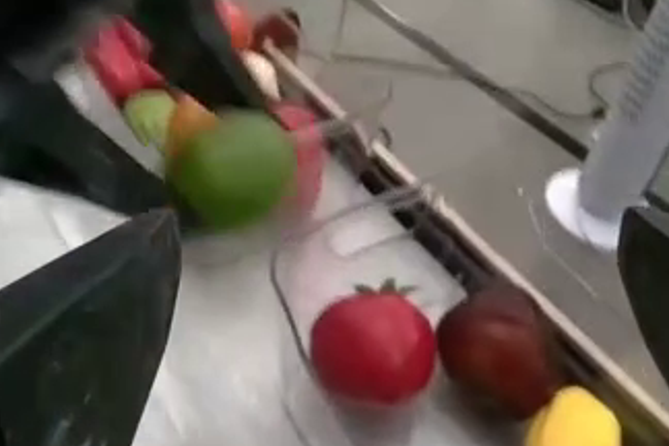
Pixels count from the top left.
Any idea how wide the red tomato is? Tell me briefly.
roughly 2.7 inches
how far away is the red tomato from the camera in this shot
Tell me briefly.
14.1 inches or so.
